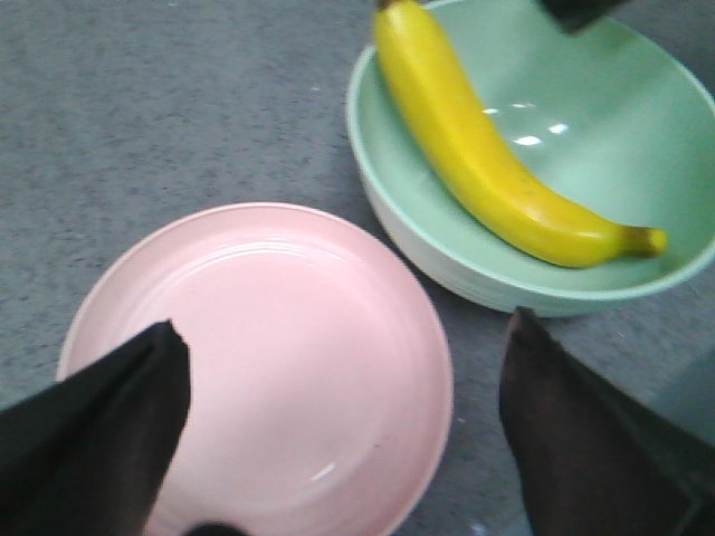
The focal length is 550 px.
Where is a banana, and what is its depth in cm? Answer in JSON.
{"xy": [438, 103], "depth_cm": 29.2}
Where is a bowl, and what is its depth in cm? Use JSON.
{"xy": [601, 114], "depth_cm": 34.3}
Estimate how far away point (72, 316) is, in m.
0.314
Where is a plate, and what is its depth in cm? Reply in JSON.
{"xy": [316, 430], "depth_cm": 28.6}
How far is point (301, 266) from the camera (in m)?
0.331
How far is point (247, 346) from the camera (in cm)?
30.7
